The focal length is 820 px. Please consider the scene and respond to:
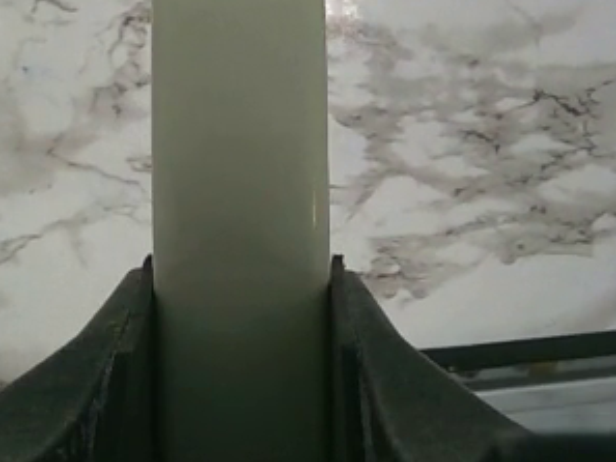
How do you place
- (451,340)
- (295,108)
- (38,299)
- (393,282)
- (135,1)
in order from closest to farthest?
1. (295,108)
2. (135,1)
3. (38,299)
4. (393,282)
5. (451,340)

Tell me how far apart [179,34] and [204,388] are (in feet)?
0.18

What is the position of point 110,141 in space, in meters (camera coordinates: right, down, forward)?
(-0.079, -0.036, 0.324)

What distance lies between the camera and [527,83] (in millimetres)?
350

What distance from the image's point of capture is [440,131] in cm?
35.4

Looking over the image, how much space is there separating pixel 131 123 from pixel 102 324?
221 mm

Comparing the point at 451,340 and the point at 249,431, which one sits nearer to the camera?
the point at 249,431

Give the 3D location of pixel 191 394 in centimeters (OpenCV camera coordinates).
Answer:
(-1.8, 2.5, 12.6)

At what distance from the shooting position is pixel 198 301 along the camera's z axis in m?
0.12

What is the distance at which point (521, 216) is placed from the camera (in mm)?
389

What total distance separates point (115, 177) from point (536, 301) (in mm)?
221

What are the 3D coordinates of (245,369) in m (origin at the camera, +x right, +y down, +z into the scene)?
(-0.010, 0.021, 0.126)

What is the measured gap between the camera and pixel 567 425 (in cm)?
47.5

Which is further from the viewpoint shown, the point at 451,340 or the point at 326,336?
the point at 451,340

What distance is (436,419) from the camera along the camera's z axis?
8.0cm

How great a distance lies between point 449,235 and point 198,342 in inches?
10.78

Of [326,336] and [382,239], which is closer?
[326,336]

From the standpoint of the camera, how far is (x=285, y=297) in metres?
0.13

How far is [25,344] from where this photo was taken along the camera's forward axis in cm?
36.9

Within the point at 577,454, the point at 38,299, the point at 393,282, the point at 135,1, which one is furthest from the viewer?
the point at 393,282

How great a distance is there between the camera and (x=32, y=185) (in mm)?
327

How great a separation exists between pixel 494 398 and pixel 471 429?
1.285 ft
